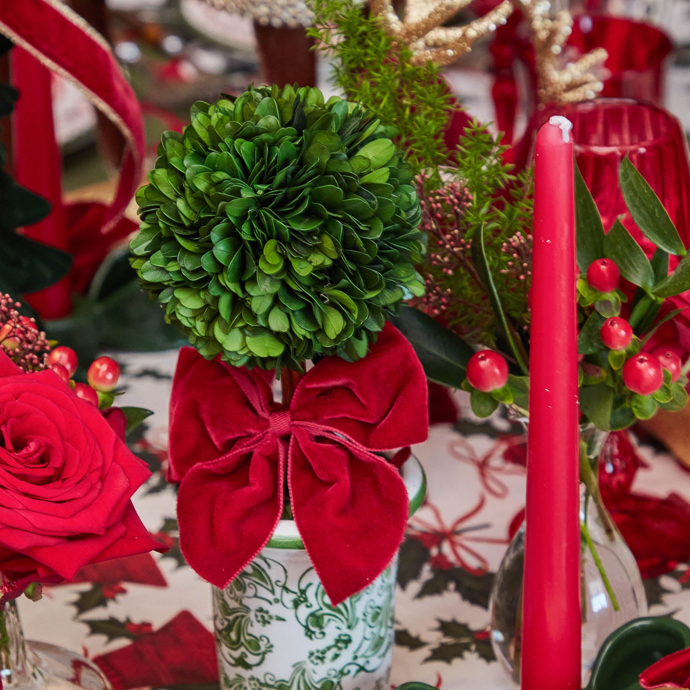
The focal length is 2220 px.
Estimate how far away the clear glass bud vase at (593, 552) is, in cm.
96.2
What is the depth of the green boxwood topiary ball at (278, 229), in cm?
84.2
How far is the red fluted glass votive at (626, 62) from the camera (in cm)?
141.4
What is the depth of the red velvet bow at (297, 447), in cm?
88.6
